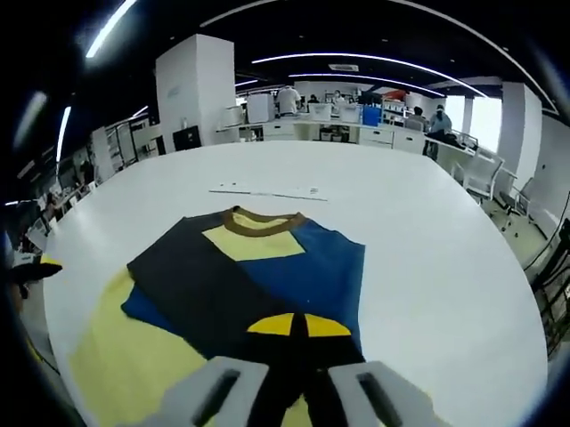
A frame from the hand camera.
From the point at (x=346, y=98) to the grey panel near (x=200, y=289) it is 688 centimeters.
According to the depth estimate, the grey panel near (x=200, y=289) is 19 centimeters from the camera.
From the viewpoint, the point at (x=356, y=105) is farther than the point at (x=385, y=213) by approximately 147 centimeters.
